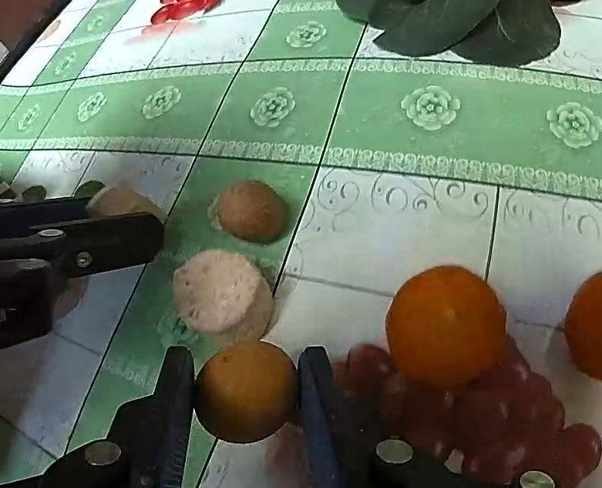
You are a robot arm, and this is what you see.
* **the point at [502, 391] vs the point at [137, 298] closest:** The point at [502, 391]
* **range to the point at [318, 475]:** 9.0 centimetres
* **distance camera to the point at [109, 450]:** 7.5 centimetres
